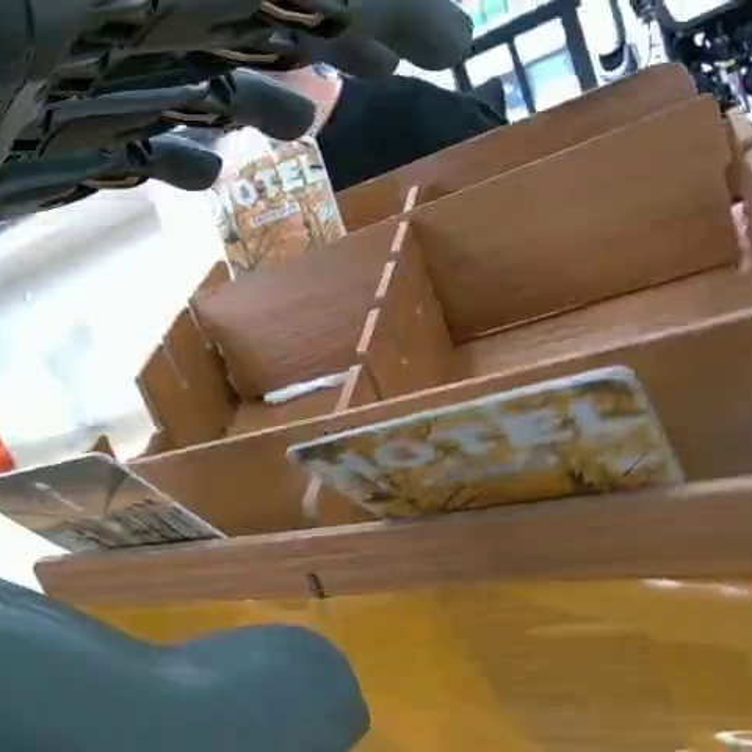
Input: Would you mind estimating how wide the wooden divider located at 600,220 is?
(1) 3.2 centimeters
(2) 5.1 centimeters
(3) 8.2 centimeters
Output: 2
